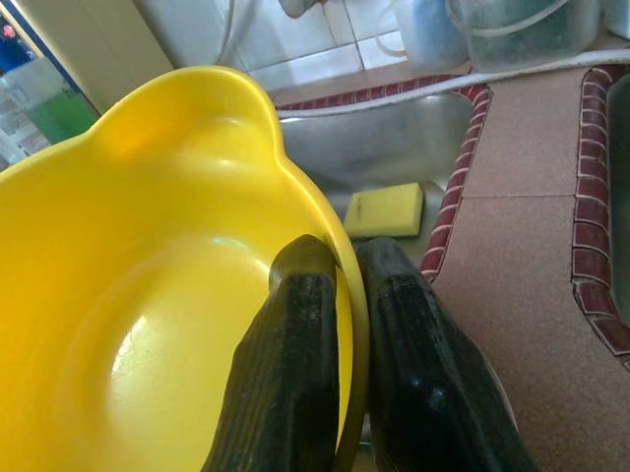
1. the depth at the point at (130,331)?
From where the picture was taken, the point at (130,331) is about 143 mm away.
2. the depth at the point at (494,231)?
From where the picture was taken, the point at (494,231) is about 223 mm away.
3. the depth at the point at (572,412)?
From where the picture was taken, the point at (572,412) is about 142 mm away.
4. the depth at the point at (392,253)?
From where the picture was taken, the point at (392,253) is about 81 mm away.
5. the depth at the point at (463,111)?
From where the picture was taken, the point at (463,111) is about 375 mm away.
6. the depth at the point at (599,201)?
From where the picture was taken, the point at (599,201) is about 215 mm away.
